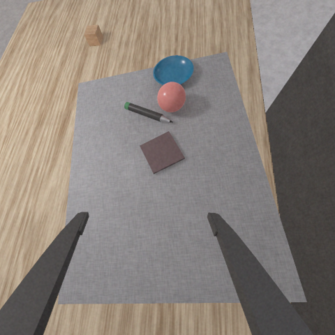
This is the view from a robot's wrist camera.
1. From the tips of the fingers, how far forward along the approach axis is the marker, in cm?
Something like 28.1 centimetres.
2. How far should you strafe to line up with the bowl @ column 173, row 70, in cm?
Close to 5.8 centimetres right.
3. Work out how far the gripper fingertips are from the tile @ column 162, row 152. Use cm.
My estimate: 22.0 centimetres.
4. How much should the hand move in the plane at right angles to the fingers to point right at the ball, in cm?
Correction is 4.3 centimetres right and 4.0 centimetres up.
